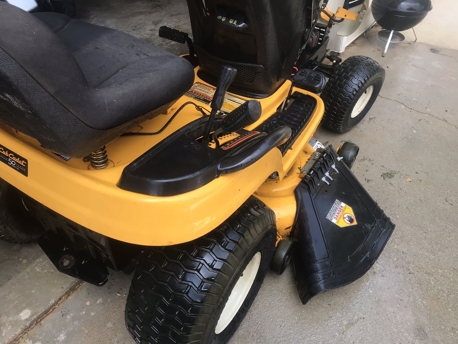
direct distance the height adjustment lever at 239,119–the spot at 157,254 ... 35.0 cm
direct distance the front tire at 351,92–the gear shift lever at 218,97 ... 83.2 cm
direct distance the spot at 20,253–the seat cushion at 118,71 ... 75.2 cm
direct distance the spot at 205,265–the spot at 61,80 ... 47.1 cm
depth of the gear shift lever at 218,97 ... 98.5 cm
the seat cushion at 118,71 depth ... 99.2 cm
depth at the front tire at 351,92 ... 164.4 cm
